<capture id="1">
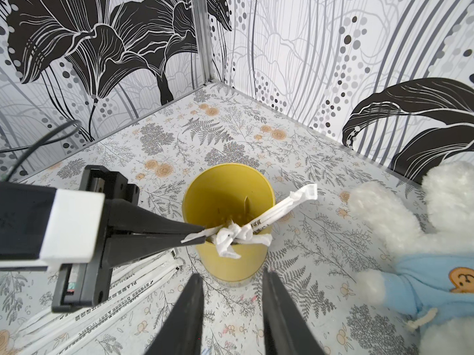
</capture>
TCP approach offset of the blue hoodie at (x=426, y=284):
12 centimeters.
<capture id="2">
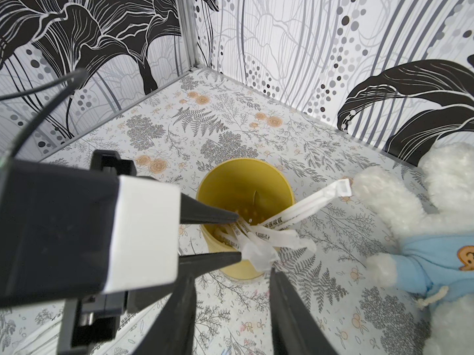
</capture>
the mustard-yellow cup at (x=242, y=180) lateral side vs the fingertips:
Right.
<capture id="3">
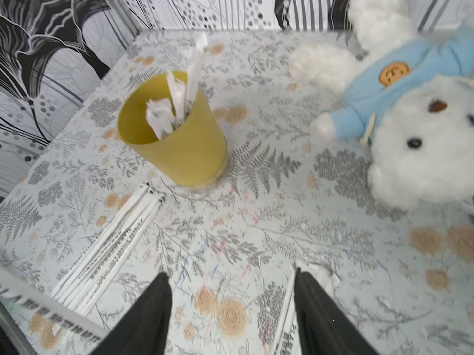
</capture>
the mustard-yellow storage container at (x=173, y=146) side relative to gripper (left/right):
Left.
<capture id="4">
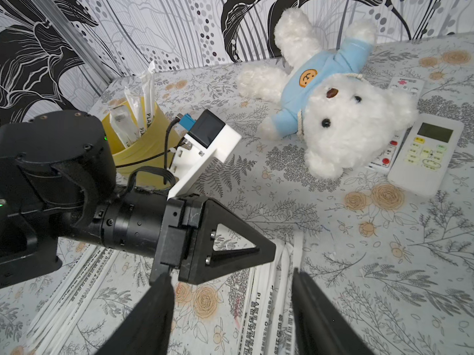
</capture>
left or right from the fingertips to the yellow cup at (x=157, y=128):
Left.
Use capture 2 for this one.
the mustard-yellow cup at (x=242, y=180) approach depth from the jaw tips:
21 centimeters.
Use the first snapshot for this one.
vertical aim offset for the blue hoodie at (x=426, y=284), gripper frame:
Down: 17 centimeters.
